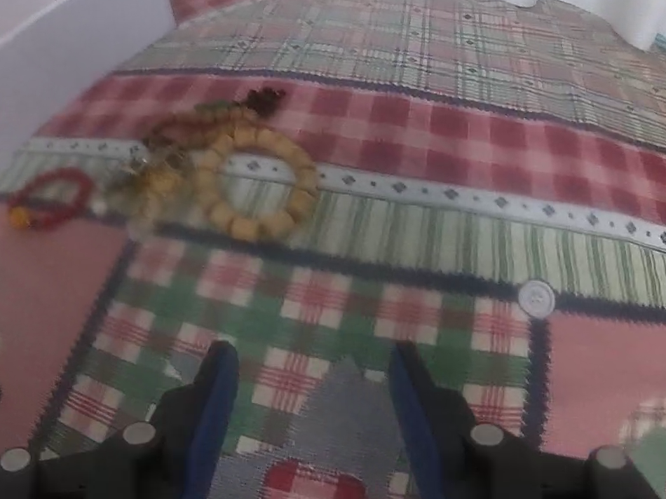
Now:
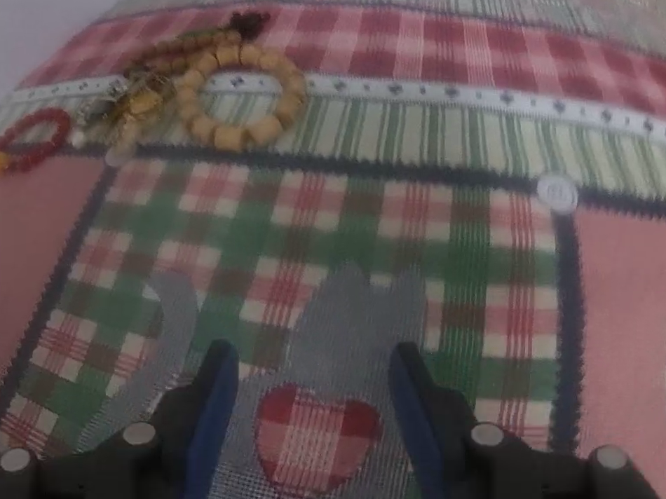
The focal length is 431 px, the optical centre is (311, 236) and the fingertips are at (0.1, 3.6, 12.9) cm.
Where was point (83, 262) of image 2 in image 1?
[108, 333]
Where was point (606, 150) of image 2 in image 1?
[588, 255]
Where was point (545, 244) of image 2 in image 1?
[519, 348]
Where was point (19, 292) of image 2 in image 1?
[45, 352]
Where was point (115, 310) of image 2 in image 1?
[139, 382]
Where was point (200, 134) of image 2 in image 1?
[218, 222]
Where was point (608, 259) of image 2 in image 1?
[575, 362]
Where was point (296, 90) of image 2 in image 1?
[307, 185]
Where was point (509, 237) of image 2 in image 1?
[488, 341]
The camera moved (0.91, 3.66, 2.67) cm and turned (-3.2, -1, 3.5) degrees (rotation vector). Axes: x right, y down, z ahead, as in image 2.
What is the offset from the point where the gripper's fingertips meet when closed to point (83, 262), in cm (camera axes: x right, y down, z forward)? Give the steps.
Same point in image 1: (108, 333)
Lens distortion: too large to triangulate
Estimated depth ≈ 20.2 cm
Right of the camera ≈ -11.9 cm
Down from the camera ≈ 1.3 cm
From the fingertips = (right, down, depth) − fingertips = (-11.9, 1.3, 20.2) − (0.1, 3.6, 12.9) = (-12.0, -2.3, 7.3) cm
Is that point where the fingertips would close? no
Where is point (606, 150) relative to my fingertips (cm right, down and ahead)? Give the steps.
Same point in image 1: (588, 255)
Lens distortion: too large to triangulate
Estimated depth ≈ 19.8 cm
Right of the camera ≈ 16.7 cm
Down from the camera ≈ -4.9 cm
From the fingertips = (right, down, depth) − fingertips = (16.7, -4.9, 19.8) − (0.1, 3.6, 12.9) = (16.6, -8.5, 6.9) cm
Is that point where the fingertips would close? no
